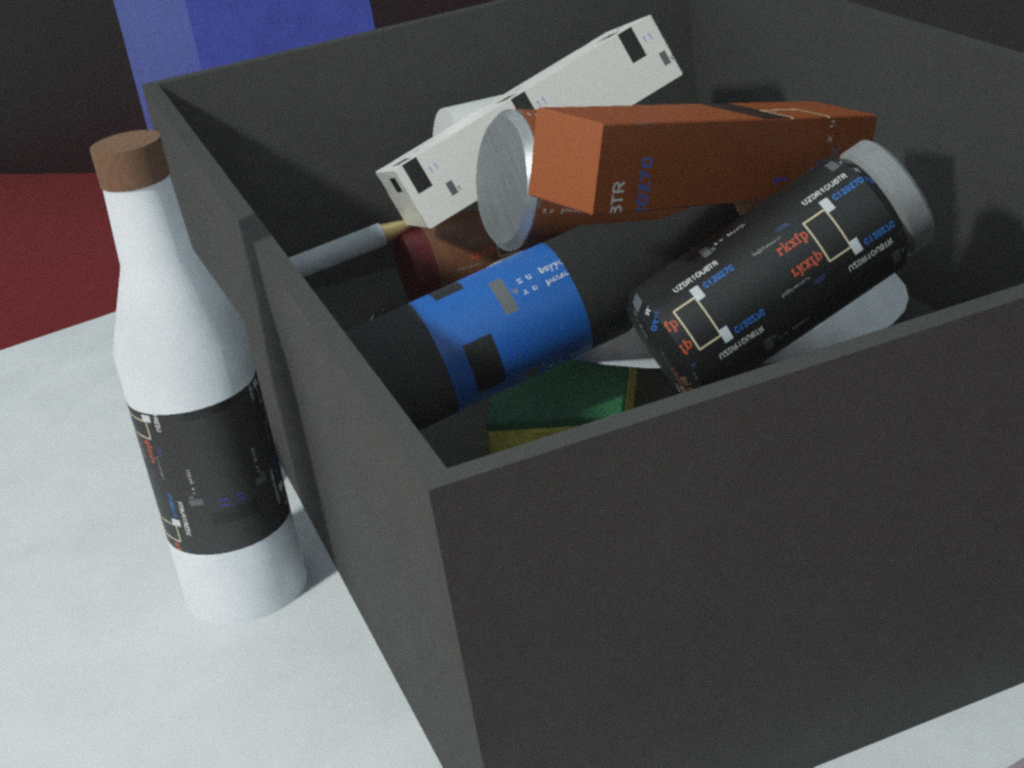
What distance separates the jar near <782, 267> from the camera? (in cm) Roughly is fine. 70
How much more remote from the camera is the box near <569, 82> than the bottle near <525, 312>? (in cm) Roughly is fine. 14
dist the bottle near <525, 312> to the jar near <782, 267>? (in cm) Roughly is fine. 13
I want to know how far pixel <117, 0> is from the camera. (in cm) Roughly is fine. 285
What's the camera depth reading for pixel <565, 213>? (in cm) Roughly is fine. 77
